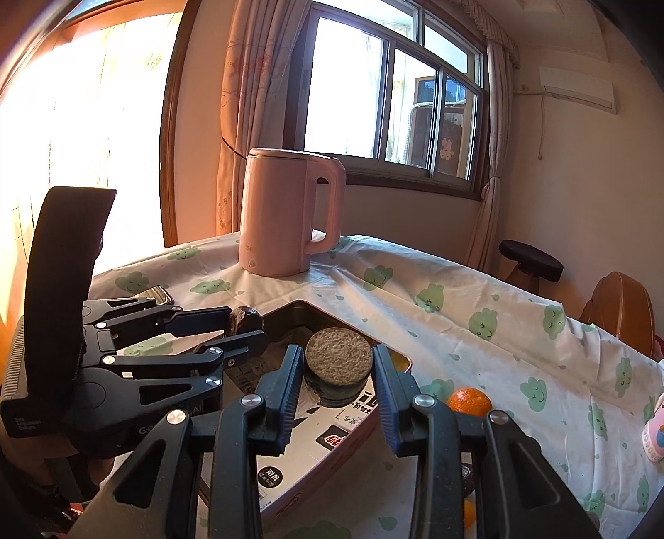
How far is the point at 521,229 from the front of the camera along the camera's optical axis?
6.207 ft

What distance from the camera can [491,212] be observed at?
1.865 metres

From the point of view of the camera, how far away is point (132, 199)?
0.773 metres

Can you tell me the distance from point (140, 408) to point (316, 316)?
22.3cm

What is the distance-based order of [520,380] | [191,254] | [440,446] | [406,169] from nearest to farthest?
[440,446]
[520,380]
[191,254]
[406,169]

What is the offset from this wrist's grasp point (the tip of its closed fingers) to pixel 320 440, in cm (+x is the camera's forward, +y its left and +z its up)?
(4.9, 1.3, -8.9)

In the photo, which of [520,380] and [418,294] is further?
[418,294]

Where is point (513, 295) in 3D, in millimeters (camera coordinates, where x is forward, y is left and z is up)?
(324, -275, -16)

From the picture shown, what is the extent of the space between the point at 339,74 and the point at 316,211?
2.643 ft

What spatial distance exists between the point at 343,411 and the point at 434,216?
1.783 m

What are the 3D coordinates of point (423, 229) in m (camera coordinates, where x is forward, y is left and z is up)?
(1.713, -0.636, 0.402)

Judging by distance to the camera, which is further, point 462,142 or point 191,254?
point 462,142

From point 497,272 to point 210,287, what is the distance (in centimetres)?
245.3

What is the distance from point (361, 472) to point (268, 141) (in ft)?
3.606

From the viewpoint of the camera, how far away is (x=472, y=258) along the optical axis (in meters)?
2.092

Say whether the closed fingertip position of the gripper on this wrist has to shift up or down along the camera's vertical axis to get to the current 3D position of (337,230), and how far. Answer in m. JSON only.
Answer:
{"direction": "up", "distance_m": 0.127}

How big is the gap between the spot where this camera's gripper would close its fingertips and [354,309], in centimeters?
23.6

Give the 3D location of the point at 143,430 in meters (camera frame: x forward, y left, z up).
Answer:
(0.065, 0.074, -0.056)

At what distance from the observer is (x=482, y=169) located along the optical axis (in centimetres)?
180.9

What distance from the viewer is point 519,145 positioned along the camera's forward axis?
5.414 ft

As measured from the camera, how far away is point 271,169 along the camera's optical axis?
35.6 centimetres

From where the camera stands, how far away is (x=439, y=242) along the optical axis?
1866mm

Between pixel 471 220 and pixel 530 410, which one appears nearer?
pixel 530 410

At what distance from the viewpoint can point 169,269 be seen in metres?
0.382

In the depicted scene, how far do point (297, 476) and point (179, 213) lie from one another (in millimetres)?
1077

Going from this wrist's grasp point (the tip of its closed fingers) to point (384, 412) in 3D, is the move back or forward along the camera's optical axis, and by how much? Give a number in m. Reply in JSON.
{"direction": "back", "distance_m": 0.047}

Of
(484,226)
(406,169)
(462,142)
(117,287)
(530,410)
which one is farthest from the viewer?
(484,226)
